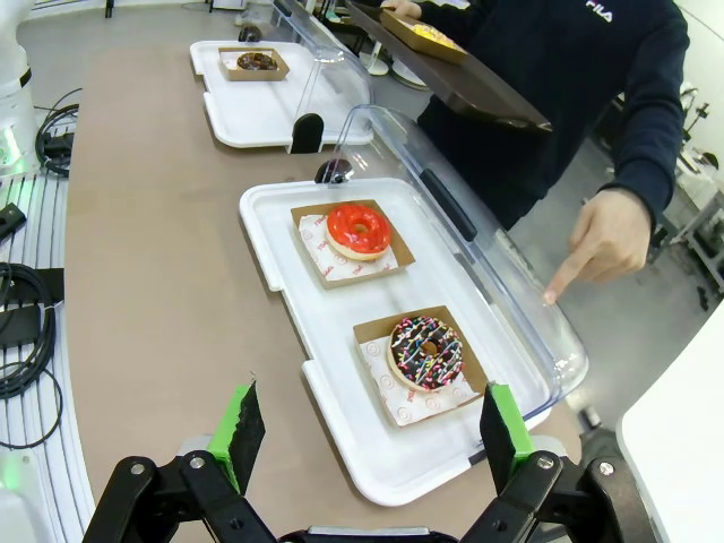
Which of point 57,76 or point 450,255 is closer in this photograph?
point 450,255

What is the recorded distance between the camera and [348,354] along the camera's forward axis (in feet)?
1.564

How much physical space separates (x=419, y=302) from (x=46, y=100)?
265.8 centimetres

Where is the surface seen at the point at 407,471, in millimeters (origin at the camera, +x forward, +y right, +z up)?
(408, 49, -203)

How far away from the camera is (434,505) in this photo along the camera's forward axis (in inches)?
15.79

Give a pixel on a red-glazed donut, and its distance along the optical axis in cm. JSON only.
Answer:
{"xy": [358, 229], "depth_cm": 57.1}

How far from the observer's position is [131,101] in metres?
0.652

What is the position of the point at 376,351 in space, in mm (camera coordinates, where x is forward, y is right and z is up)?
(478, 16, -82)

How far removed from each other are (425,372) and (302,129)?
445 mm

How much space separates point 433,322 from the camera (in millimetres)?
498

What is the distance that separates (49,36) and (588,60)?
390.5cm

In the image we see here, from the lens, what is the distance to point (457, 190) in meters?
0.417

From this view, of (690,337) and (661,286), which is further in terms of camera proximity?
(661,286)

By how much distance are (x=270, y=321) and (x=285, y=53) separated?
2.488 ft

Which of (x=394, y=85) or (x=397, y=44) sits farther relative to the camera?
(x=394, y=85)

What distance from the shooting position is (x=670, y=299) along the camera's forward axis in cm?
268.6

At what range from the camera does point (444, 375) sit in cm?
46.2

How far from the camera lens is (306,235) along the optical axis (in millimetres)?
552

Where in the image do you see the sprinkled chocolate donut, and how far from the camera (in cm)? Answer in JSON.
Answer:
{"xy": [427, 351], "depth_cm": 47.7}
